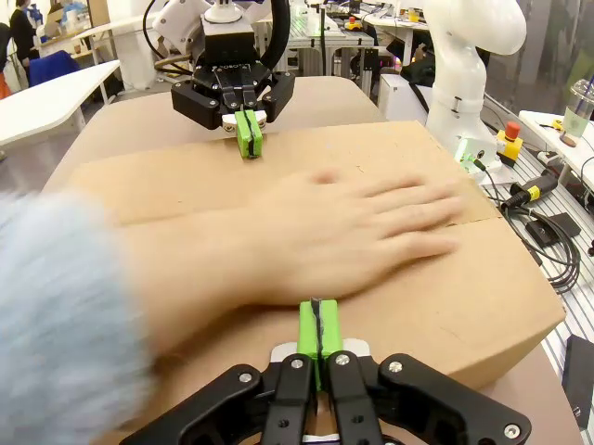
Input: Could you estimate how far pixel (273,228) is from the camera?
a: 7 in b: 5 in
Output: a
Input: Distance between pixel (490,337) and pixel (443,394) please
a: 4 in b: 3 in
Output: a
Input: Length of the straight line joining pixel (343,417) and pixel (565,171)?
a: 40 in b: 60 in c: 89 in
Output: a
